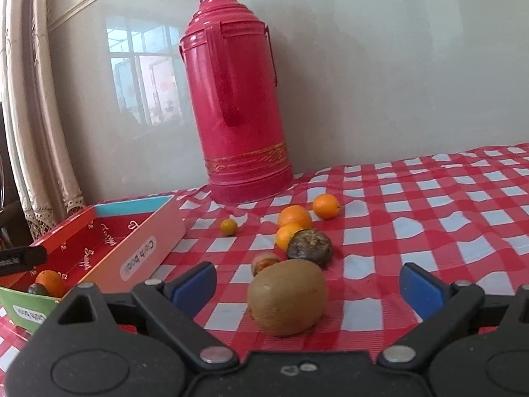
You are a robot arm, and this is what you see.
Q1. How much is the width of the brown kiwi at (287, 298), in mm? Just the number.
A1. 55

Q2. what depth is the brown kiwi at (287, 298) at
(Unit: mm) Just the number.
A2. 194

